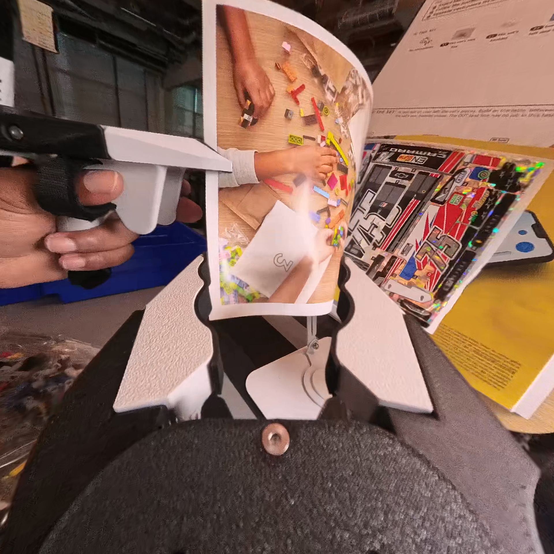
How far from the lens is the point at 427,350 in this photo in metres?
0.075

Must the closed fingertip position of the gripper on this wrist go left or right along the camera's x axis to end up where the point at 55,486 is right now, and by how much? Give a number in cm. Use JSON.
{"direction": "left", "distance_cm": 4.4}

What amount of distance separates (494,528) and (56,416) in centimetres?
9.4

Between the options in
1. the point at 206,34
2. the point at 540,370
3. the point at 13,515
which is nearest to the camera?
the point at 13,515

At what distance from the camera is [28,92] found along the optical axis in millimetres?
4267

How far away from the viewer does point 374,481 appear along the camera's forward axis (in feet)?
0.144

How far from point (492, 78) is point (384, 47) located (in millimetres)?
4452

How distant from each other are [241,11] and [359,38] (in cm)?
456.9

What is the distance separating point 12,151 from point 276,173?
0.440 ft

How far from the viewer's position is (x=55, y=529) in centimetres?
4.0

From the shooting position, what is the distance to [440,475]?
45 mm

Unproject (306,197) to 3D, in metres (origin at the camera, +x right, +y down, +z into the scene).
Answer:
(0.019, -0.052, 0.151)

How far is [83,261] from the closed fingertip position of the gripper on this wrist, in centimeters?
13.6

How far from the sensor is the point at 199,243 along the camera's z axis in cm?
53.3

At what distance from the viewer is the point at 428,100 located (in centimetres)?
25.7

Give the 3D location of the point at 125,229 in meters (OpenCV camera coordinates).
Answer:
(-0.115, -0.036, 0.177)

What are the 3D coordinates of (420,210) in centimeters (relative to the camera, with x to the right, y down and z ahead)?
(13.6, -6.3, 22.0)

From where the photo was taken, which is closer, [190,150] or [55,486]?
[55,486]

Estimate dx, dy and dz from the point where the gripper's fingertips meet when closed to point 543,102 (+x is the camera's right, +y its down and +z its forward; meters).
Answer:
(0.225, -0.132, 0.043)

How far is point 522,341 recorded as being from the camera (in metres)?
0.164

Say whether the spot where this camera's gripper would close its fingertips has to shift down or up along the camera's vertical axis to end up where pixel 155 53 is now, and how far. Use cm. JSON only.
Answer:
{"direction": "up", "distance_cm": 477.0}

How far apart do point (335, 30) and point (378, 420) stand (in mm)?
4866

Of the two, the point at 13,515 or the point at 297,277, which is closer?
the point at 13,515

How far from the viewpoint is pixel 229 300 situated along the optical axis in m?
0.147

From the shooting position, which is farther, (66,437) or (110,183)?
(110,183)

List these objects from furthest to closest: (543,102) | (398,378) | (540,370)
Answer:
(543,102) > (540,370) > (398,378)

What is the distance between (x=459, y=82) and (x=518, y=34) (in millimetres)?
56
